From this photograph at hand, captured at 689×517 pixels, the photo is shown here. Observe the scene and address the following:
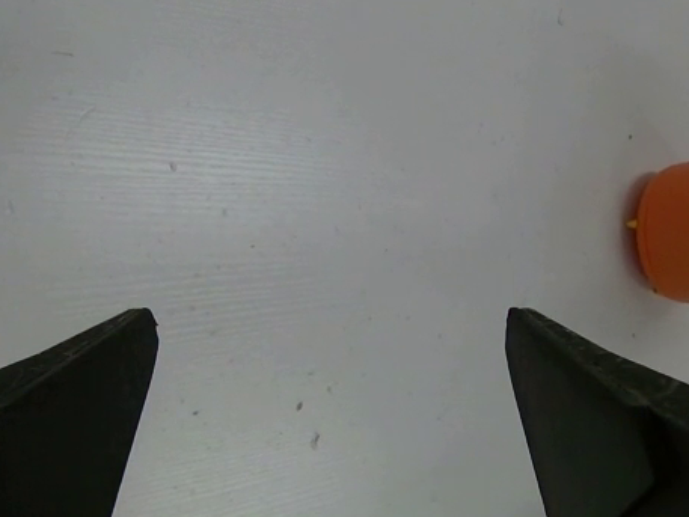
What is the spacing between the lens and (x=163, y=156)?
0.35m

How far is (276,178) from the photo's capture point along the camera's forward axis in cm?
39.1

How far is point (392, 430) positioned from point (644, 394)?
1.197ft

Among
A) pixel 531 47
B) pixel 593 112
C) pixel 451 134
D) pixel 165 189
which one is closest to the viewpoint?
pixel 165 189

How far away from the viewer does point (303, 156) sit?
40.2cm

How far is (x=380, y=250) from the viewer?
0.43m

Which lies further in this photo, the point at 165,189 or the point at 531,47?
the point at 531,47

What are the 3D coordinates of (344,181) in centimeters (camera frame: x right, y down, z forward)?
(0.0, -5.5, 42.0)

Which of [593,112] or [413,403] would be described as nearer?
[413,403]

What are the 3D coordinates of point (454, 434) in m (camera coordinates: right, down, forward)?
(0.088, 0.141, 0.469)

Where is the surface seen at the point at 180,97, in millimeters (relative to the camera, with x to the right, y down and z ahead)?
(-100, -98, 358)

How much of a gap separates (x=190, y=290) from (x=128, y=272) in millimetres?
38

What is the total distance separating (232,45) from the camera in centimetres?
37.7

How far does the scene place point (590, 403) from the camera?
0.323ft

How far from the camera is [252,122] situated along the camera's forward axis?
0.38 m

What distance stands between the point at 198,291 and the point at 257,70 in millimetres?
149

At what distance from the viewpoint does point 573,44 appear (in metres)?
0.57

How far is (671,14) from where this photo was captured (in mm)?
673

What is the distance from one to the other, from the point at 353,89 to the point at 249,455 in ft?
0.86

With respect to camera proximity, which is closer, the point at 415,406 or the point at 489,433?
the point at 415,406

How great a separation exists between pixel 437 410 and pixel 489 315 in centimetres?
9.2

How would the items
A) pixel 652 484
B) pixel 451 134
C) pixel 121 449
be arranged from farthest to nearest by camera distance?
pixel 451 134 → pixel 121 449 → pixel 652 484

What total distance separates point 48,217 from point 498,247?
1.131 ft
